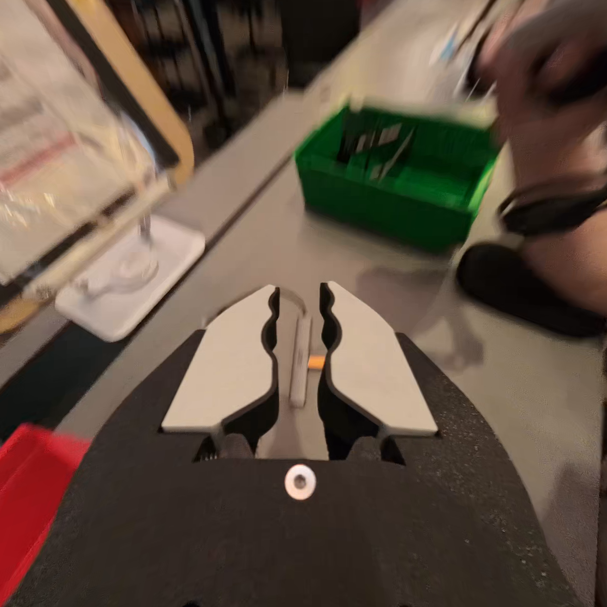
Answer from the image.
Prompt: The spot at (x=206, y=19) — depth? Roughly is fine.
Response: 184 centimetres

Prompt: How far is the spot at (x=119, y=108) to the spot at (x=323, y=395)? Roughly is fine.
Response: 39 centimetres

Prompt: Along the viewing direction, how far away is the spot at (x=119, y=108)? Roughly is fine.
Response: 29 centimetres

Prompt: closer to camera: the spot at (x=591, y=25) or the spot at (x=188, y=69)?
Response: the spot at (x=591, y=25)

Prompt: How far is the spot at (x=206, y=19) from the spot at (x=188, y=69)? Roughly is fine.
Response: 79 centimetres

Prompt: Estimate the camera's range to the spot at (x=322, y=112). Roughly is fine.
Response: 67 centimetres

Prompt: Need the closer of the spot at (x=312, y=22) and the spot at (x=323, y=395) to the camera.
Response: the spot at (x=323, y=395)

